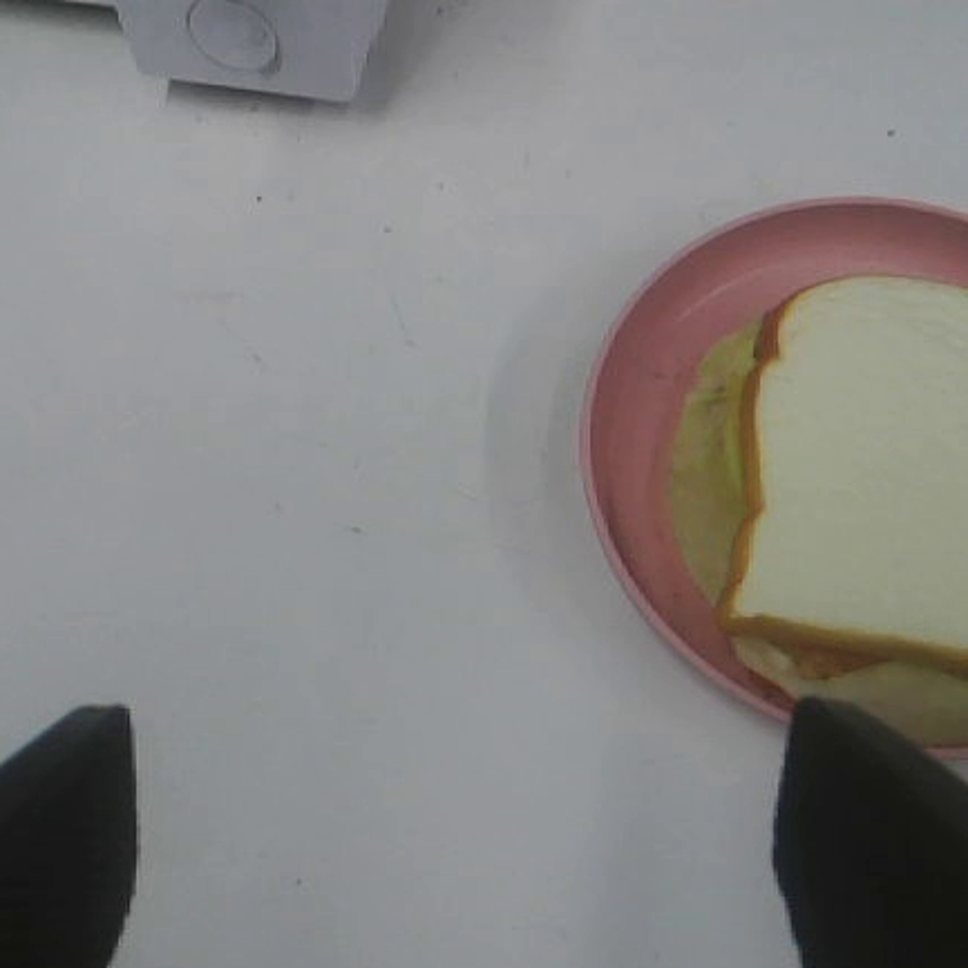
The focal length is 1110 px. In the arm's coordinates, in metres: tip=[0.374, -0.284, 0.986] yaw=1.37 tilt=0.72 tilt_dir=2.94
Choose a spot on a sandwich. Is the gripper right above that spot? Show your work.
Sandwich: at (908, 481)
Going straight down, the gripper lands at: (442, 869)
Error right in the image ~ 0.145 m
Error up in the image ~ 0.113 m
Image right, in the arm's axes = (cos(yaw), sin(yaw)) = (cos(1.37), sin(1.37)) = (0.199, 0.980)
Image up, in the arm's axes = (-sin(yaw), cos(yaw)) = (-0.980, 0.199)
Move = error right * image right + error up * image up = 0.145 * (0.199, 0.980) + 0.113 * (-0.980, 0.199) = (-0.082, 0.165) m
Goal = tip + move = (0.374, -0.284) + (-0.082, 0.165) = (0.292, -0.119) m
Distance to move = sqrt((-0.082)**2 + 0.165**2) = 0.184 m
Lined up (within 0.02 m)? 0.184 >= 0.02, so no
